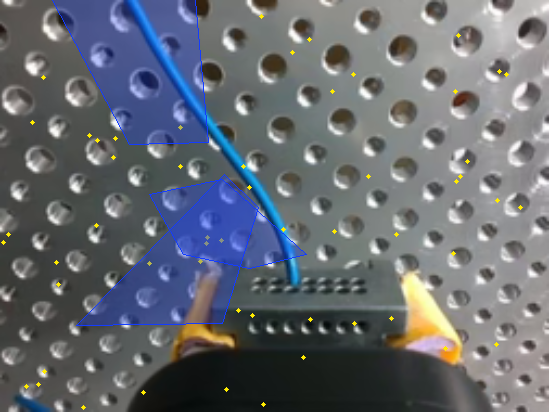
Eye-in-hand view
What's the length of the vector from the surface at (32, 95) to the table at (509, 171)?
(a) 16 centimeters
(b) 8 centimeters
a
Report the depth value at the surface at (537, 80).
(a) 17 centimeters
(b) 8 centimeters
a
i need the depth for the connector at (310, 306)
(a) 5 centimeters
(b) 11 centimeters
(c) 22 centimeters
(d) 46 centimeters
b
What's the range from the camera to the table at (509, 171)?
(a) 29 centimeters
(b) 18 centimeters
b
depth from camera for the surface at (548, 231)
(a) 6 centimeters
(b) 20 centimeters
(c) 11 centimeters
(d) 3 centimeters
b
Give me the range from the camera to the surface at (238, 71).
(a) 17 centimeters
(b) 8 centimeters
a
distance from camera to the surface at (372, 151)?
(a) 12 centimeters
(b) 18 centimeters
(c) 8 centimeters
b
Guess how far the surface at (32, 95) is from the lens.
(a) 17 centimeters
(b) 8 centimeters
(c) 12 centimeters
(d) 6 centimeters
a
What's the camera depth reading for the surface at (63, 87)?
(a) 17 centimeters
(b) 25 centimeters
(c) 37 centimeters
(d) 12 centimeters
a
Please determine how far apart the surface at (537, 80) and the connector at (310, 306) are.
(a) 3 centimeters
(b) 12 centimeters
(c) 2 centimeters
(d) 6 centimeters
b
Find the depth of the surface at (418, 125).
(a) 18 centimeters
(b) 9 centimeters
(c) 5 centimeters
a
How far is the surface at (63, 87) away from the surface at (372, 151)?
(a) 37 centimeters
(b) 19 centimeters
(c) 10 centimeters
c
